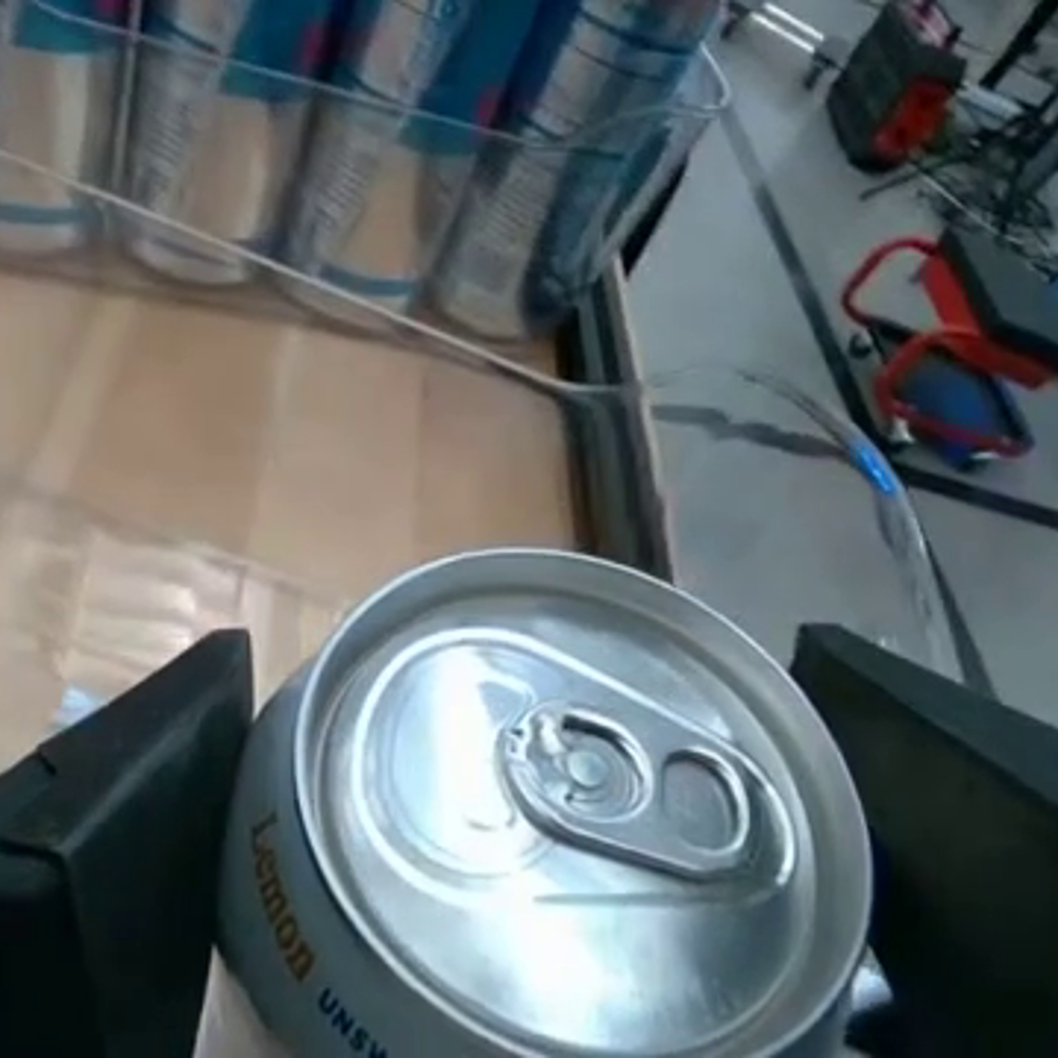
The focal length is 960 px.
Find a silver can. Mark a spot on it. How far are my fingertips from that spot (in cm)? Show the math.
Where the fingertips would meet: pixel (524, 694), depth ≈ 10.9 cm
Silver can: pixel (609, 54), depth ≈ 27.6 cm
Ahead = object depth - fingertip depth = 27.6 - 10.9 = 16.7 cm
Right of the fingertips ≈ 4.1 cm
Down from the fingertips ≈ -15.6 cm
Distance = √(ahead² + right² + down²) = √(16.7² + 4.1² + (-15.6)²) = 23.2 cm
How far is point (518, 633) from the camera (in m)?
0.096
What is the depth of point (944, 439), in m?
2.057
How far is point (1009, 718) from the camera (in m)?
0.081
